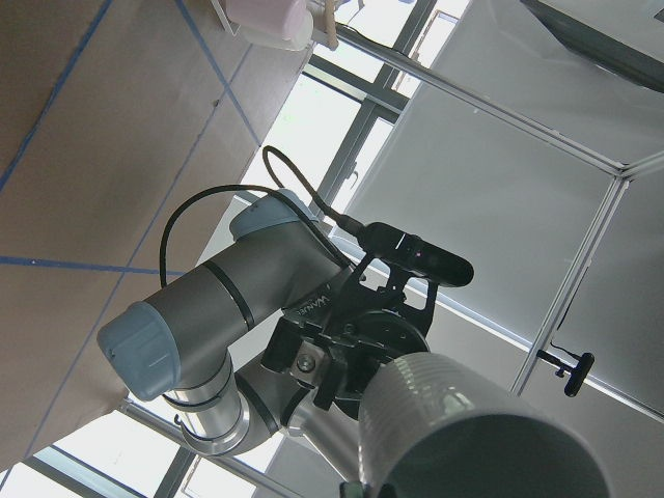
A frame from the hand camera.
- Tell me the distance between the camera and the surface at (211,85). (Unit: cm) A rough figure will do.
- 86 cm
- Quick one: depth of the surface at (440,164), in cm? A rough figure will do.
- 260 cm
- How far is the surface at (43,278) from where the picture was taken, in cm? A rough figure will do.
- 66 cm
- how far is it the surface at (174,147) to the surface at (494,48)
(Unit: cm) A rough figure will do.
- 246 cm
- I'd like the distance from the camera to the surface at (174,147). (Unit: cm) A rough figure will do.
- 85 cm
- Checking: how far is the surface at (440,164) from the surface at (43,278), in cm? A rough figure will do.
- 223 cm
